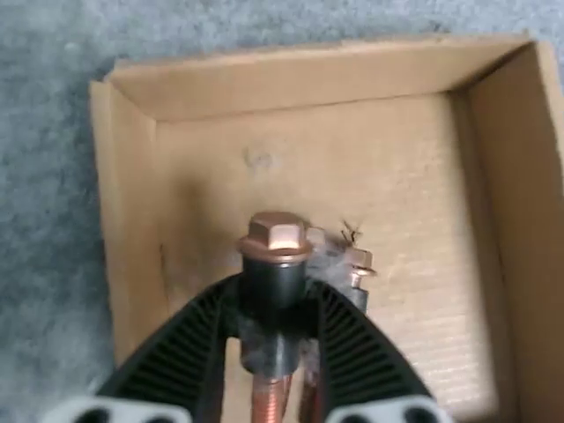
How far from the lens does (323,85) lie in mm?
168

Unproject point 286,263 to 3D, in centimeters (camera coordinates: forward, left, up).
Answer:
(11.1, 0.2, -1.5)

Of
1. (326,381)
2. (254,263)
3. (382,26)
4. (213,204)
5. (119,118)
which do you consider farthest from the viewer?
(382,26)

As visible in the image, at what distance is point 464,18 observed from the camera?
0.674 feet

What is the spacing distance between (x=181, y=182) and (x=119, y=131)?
0.035 metres

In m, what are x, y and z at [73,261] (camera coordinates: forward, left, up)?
(0.166, 0.091, -0.021)

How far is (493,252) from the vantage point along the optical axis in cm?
18.3

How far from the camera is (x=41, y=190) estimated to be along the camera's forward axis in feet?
0.551

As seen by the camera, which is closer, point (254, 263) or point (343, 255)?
point (254, 263)

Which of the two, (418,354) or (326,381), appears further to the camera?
(418,354)

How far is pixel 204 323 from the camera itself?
0.101 meters

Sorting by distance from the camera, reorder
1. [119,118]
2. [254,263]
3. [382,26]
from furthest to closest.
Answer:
[382,26] > [119,118] > [254,263]

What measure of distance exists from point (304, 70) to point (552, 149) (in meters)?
0.100

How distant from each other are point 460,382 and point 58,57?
228mm

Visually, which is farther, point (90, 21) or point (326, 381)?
point (90, 21)

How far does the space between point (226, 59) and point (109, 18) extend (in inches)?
3.16

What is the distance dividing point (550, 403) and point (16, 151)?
0.247m

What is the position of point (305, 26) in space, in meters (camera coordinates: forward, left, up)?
(0.193, -0.006, 0.090)

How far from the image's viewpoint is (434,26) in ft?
0.666

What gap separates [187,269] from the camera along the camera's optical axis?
6.64 inches

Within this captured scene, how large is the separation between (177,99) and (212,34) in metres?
0.047

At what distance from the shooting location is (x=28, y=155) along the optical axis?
6.67 inches

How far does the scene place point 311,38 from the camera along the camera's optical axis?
0.634ft
